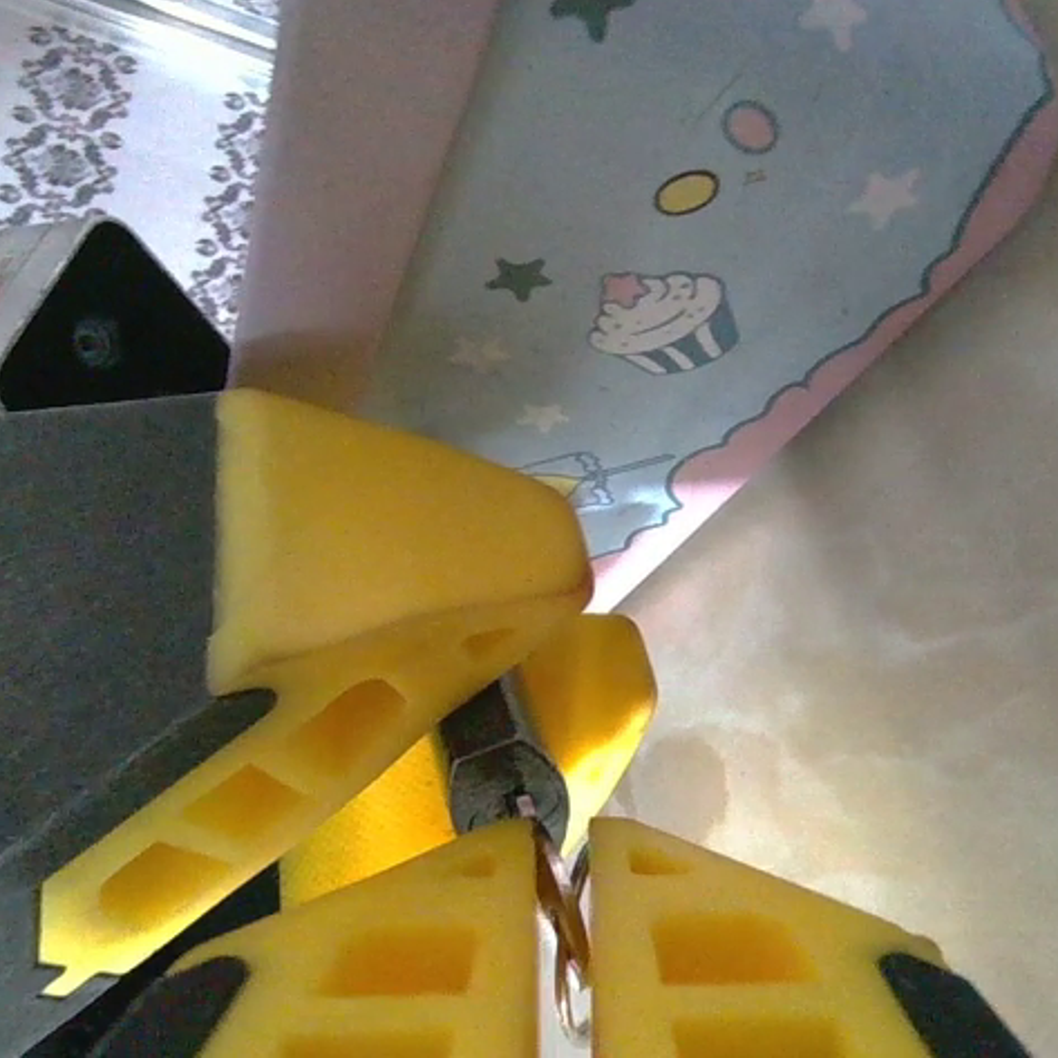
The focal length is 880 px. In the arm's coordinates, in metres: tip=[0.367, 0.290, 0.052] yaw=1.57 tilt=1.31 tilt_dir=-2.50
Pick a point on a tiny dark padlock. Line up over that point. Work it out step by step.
Tiny dark padlock: at (493, 768)
Where the gripper would land: (572, 852)
Gap right in the picture ≈ -0.005 m
Gap up in the picture ≈ 0.010 m
Picture right, in the arm's axes = (cos(yaw), sin(yaw)) = (cos(1.57), sin(1.57)) = (0.001, 1.000)
Picture up, in the arm's axes = (-sin(yaw), cos(yaw)) = (-1.000, 0.001)
Move = gap right × picture right + gap up × picture up = -0.005 × (0.001, 1.000) + 0.010 × (-1.000, 0.001) = (-0.010, -0.005) m
Goal = tip + move = (0.367, 0.290) + (-0.010, -0.005) = (0.357, 0.285) m
Length of the move = √((-0.010)² + (-0.005)²) = 0.011 m
Lined up before the move (within 0.02 m)? 0.011 < 0.02, so yes
